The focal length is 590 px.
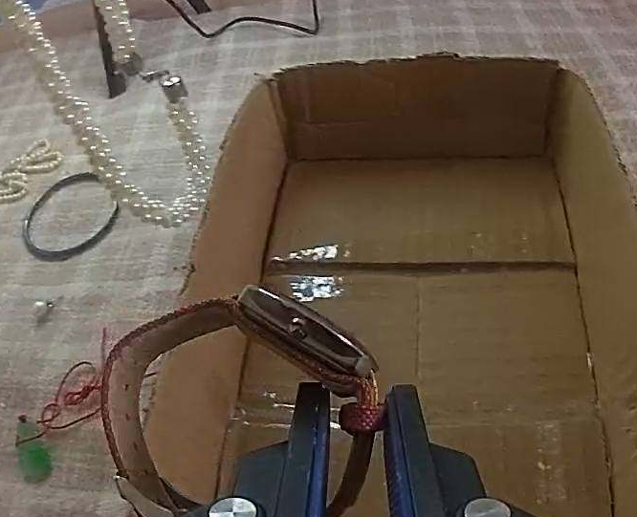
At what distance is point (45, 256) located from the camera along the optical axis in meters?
0.332

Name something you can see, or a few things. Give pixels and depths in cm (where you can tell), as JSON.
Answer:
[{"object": "green pendant", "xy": [38, 456], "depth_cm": 24.9}, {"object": "black bangle", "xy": [72, 217]}, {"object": "small pearl strand", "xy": [17, 176]}, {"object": "pearl necklace", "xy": [40, 51]}, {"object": "wristwatch", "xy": [304, 329], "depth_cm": 11.6}]

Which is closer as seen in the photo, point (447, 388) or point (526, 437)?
point (526, 437)

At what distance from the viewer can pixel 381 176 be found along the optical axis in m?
0.322

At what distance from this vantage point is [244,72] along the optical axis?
1.408 feet

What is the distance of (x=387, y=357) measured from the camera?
0.254 m

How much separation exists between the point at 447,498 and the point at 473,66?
0.836 feet

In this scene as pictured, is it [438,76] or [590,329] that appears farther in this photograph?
[438,76]

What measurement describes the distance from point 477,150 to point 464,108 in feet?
0.089

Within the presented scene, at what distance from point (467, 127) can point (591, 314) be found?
12.6cm

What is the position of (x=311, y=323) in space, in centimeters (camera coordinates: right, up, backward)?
(-0.1, -1.3, -11.7)

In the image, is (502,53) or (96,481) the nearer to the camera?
(96,481)

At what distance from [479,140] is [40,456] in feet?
0.928

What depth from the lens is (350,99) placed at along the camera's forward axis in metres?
0.312

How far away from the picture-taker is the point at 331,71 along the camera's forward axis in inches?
11.84

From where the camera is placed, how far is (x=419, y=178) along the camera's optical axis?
12.48 inches

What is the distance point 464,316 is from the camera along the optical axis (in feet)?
0.854

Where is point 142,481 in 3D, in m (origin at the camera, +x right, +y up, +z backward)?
(-0.039, -0.049, -0.118)
